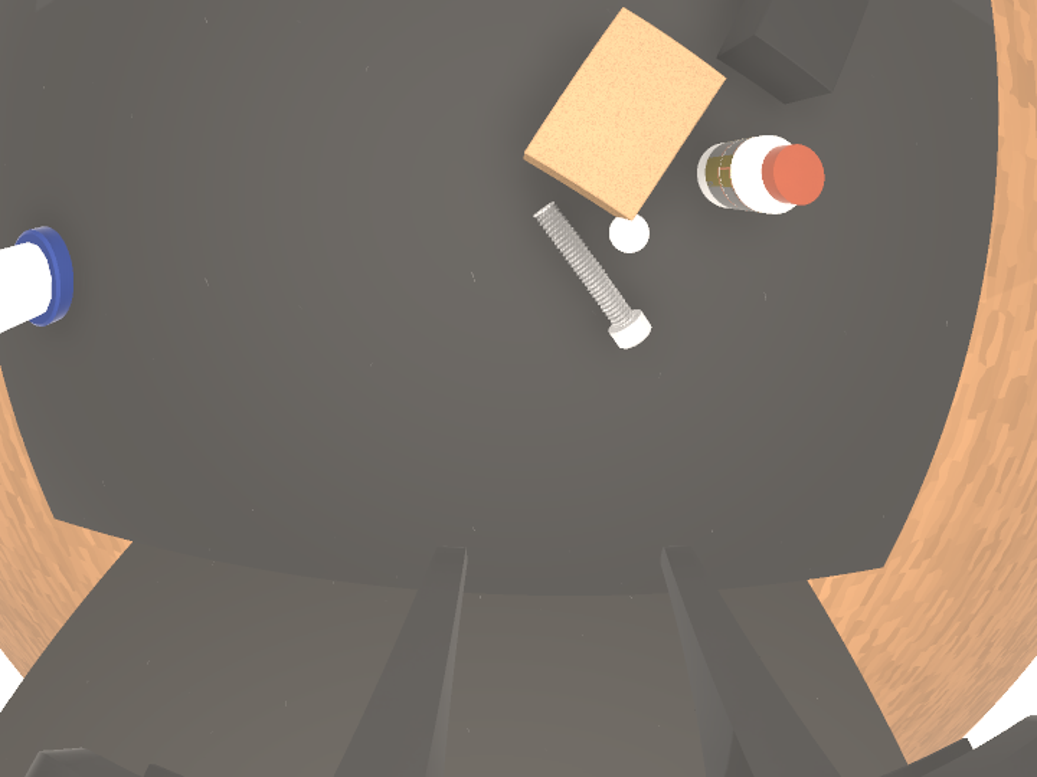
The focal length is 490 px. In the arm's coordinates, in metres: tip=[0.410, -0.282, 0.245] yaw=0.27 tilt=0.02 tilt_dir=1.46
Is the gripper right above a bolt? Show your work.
Bolt: at (582, 262)
Where the gripper would land: (537, 310)
Offset right in the image ≈ 0.026 m
Offset up in the image ≈ 0.034 m
Image right, in the arm's axes = (cos(yaw), sin(yaw)) = (cos(0.27), sin(0.27)) = (0.964, 0.267)
Image up, in the arm's axes = (-sin(yaw), cos(yaw)) = (-0.267, 0.964)
Move = offset right · image right + offset up · image up = 0.026 · (0.964, 0.267) + 0.034 · (-0.267, 0.964) = (0.016, 0.040) m
New position = tip + move = (0.410, -0.282) + (0.016, 0.040) = (0.426, -0.242) m
Length of the move = √(0.016² + 0.040²) = 0.043 m
Lined up (within 0.02 m)? 0.043 ≥ 0.02, so no
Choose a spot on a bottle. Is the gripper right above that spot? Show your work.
Bottle: at (761, 174)
Where the gripper would land: (537, 310)
Offset right in the image ≈ 0.107 m
Offset up in the image ≈ 0.094 m
Image right, in the arm's axes = (cos(yaw), sin(yaw)) = (cos(0.27), sin(0.27)) = (0.964, 0.267)
Image up, in the arm's axes = (-sin(yaw), cos(yaw)) = (-0.267, 0.964)
Move = offset right · image right + offset up · image up = 0.107 · (0.964, 0.267) + 0.094 · (-0.267, 0.964) = (0.078, 0.119) m
New position = tip + move = (0.410, -0.282) + (0.078, 0.119) = (0.488, -0.163) m
Length of the move = √(0.078² + 0.119²) = 0.142 m
Lined up (within 0.02 m)? 0.142 ≥ 0.02, so no
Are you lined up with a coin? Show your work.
Coin: at (628, 233)
Where the gripper would land: (537, 310)
Offset right in the image ≈ 0.057 m
Offset up in the image ≈ 0.052 m
Image right, in the arm's axes = (cos(yaw), sin(yaw)) = (cos(0.27), sin(0.27)) = (0.964, 0.267)
Image up, in the arm's axes = (-sin(yaw), cos(yaw)) = (-0.267, 0.964)
Move = offset right · image right + offset up · image up = 0.057 · (0.964, 0.267) + 0.052 · (-0.267, 0.964) = (0.041, 0.065) m
New position = tip + move = (0.410, -0.282) + (0.041, 0.065) = (0.451, -0.217) m
Length of the move = √(0.041² + 0.065²) = 0.077 m
Lined up (within 0.02 m)? 0.077 ≥ 0.02, so no
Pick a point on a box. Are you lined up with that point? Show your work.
Box: at (624, 115)
Where the gripper would land: (537, 310)
Offset right in the image ≈ 0.041 m
Offset up in the image ≈ 0.118 m
Image right, in the arm's axes = (cos(yaw), sin(yaw)) = (cos(0.27), sin(0.27)) = (0.964, 0.267)
Image up, in the arm's axes = (-sin(yaw), cos(yaw)) = (-0.267, 0.964)
Move = offset right · image right + offset up · image up = 0.041 · (0.964, 0.267) + 0.118 · (-0.267, 0.964) = (0.008, 0.125) m
New position = tip + move = (0.410, -0.282) + (0.008, 0.125) = (0.418, -0.157) m
Length of the move = √(0.008² + 0.125²) = 0.125 m
Lined up (within 0.02 m)? 0.125 ≥ 0.02, so no
